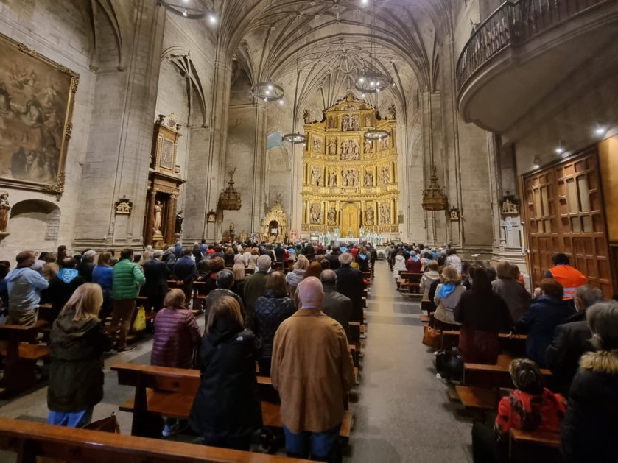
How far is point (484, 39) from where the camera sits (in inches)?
233

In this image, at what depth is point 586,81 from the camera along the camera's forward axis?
16.0 ft

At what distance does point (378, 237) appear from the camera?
79.0ft

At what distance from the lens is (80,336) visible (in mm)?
2089

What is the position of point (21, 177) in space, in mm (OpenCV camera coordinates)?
(-7366, -1400, 7760)

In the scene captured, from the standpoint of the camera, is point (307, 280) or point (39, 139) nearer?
point (307, 280)

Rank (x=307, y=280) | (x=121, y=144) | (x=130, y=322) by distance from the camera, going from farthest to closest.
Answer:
(x=121, y=144) → (x=130, y=322) → (x=307, y=280)

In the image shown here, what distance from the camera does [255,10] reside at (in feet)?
50.9

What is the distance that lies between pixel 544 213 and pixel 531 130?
202cm

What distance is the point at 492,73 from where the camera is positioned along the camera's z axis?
17.2 ft

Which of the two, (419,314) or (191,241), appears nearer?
(419,314)

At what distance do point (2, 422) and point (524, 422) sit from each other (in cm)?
271

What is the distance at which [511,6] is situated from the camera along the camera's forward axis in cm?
491

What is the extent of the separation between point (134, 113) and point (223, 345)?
990cm

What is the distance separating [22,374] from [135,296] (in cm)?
135

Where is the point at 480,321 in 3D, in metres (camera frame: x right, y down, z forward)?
(1.67, 0.87, 2.75)

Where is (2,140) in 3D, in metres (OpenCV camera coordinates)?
(-7.44, -2.21, 7.37)

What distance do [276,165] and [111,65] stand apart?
16.0m

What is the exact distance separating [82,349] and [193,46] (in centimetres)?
1459

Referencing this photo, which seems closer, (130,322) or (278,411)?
(278,411)

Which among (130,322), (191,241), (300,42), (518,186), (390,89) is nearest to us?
(130,322)

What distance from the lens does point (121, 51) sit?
935 centimetres

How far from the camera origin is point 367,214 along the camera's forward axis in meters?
27.0
